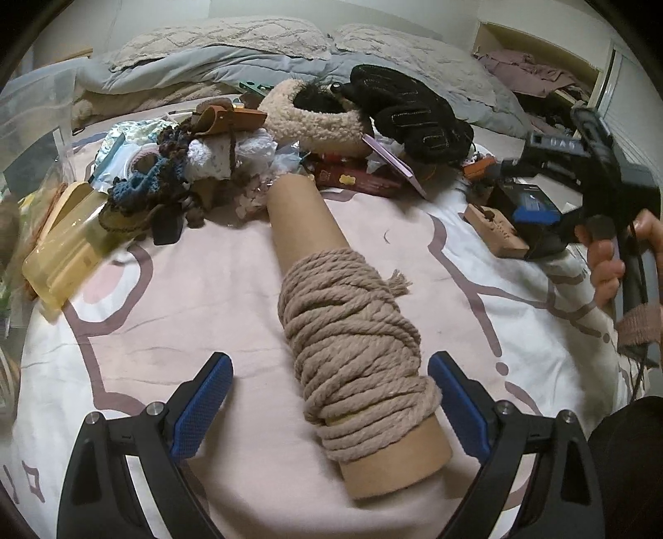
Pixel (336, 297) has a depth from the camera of 10.4 centimetres.
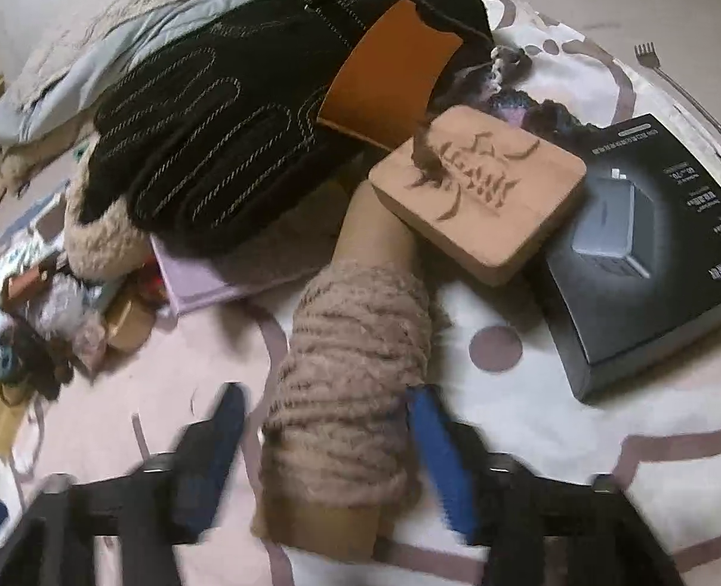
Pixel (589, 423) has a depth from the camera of 12.0 centimetres.
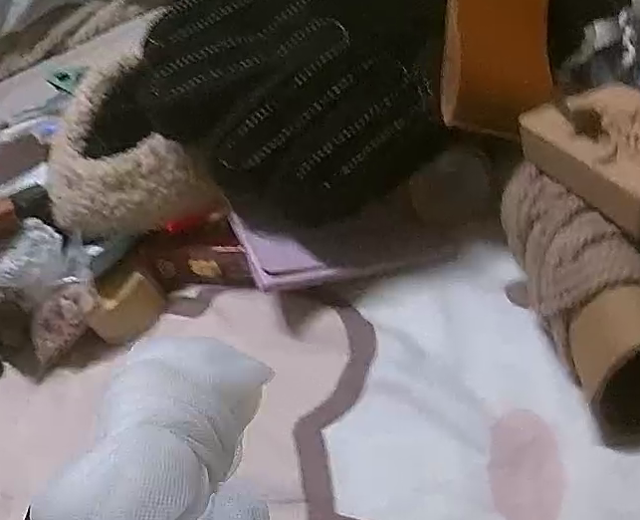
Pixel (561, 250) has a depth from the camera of 20.0 centimetres.
